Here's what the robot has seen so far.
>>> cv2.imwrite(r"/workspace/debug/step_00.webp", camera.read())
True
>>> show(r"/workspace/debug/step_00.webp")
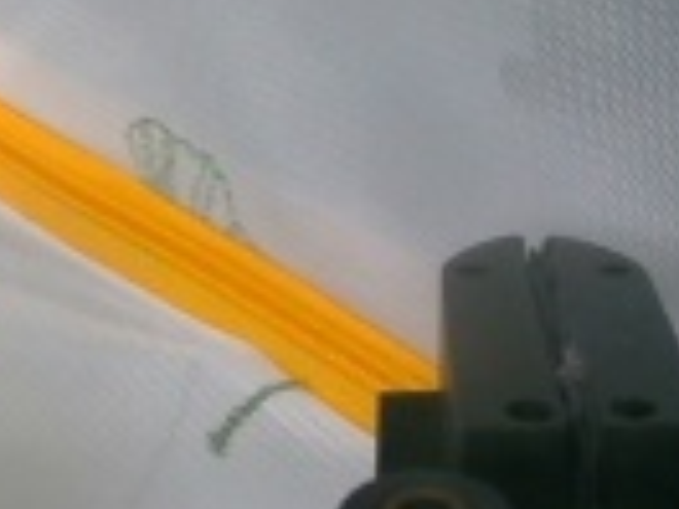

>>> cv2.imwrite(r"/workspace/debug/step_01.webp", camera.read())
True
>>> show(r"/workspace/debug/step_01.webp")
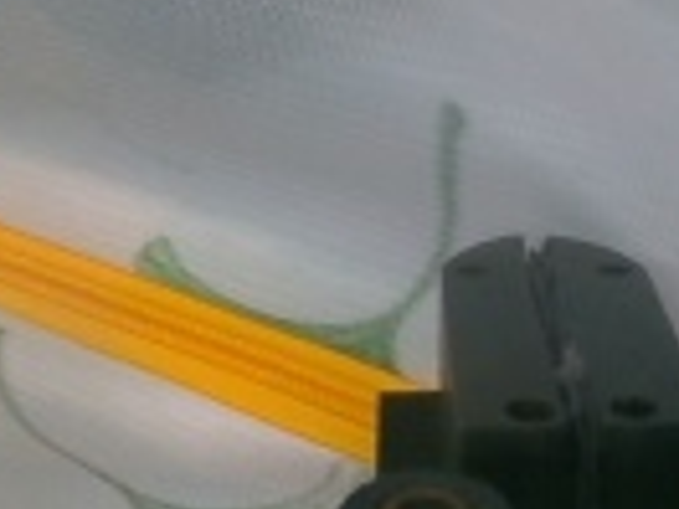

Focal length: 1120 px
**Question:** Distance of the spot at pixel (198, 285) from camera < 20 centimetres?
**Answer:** yes

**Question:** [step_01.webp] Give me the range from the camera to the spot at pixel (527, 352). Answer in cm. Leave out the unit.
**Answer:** 9.3

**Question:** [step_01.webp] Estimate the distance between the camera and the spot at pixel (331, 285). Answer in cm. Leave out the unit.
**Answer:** 16.9

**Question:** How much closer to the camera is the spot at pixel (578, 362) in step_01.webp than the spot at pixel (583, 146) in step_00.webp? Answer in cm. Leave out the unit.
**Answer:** 7.3

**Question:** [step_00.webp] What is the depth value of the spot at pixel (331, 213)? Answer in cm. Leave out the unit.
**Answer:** 17.2

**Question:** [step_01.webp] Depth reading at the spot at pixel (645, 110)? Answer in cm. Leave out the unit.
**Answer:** 15.8

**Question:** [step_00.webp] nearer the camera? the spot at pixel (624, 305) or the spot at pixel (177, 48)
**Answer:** spot at pixel (624, 305)

